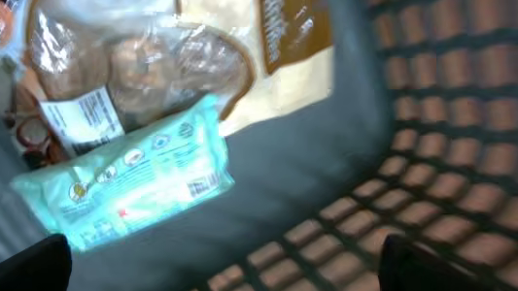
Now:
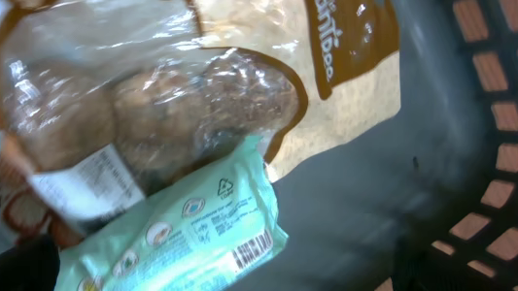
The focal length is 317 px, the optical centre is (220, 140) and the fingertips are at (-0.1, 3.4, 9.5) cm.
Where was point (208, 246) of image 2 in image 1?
[169, 175]
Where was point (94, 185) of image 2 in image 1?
[89, 116]
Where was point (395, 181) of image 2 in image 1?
[322, 152]
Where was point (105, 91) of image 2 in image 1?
[105, 46]
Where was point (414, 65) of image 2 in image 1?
[345, 61]
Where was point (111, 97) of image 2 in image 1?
[109, 51]
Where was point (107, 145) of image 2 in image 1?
[101, 86]
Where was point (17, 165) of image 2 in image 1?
[33, 92]
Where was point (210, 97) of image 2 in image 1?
[182, 61]
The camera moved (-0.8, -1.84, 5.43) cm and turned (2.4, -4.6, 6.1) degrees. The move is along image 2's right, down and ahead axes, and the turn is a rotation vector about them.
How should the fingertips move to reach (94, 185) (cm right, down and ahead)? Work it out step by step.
Match in image 1: (89, 116)
Lens distortion: small
Without the rotation = (89, 116) rotated by (-2.4, 4.6, -6.1) degrees = (117, 142)
Parallax in y = 142 − 185 = -43 px
Pixels from centre = 142 − 140 = 2 px
Depth = (focal length × move down − pixels from centre × move ahead) ÷ parallax = (317 × (-1.84) − 2 × 5.43) ÷ (-43) = (-583.28 − 10.86) ÷ (-43) = -594.14 ÷ (-43) = 13.8 cm
Right of the camera = (x − centre x) × depth ÷ focal length = (94 − 220) × 13.8 ÷ 317 = -5.5 cm
Down from the camera = (y − centre y) × depth ÷ focal length = (185 − 140) × 13.8 ÷ 317 = 2.0 cm
From the fingertips = (right, down, depth) − fingertips = (-5.5, 2.0, 13.8) − (-0.1, 3.4, 9.5) = (-5.4, -1.4, 4.3) cm
Between the fingers? no
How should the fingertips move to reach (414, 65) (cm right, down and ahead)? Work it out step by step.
Match in image 1: (345, 61)
Lens distortion: small
Without the rotation = (345, 61) rotated by (-2.4, 4.6, -6.1) degrees = (365, 58)
Parallax in x = 365 − 414 = -49 px
Pixels from centre = 365 − 220 = 145 px
Depth = (focal length × move right − pixels from centre × move ahead) ÷ parallax = (317 × (-0.8) − 145 × 5.43) ÷ (-49) = (-253.6 − 787.35) ÷ (-49) = -1040.95 ÷ (-49) = 21.2 cm
Right of the camera ≈ 13.1 cm
Down from the camera ≈ -5.1 cm
From the fingertips = (right, down, depth) − fingertips = (13.1, -5.1, 21.2) − (-0.1, 3.4, 9.5) = (13.2, -8.5, 11.7) cm
Between the fingers? no
